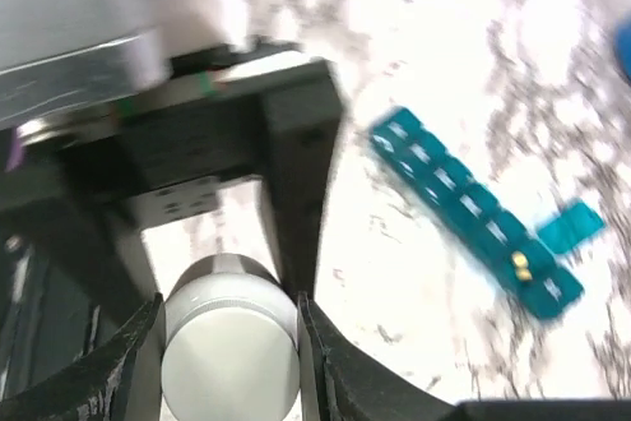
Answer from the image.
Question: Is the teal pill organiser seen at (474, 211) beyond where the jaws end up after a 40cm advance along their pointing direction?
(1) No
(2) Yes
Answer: (1) No

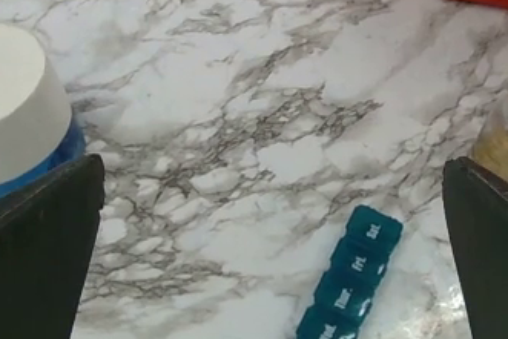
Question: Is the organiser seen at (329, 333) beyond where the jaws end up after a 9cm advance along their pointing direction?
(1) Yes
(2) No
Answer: (2) No

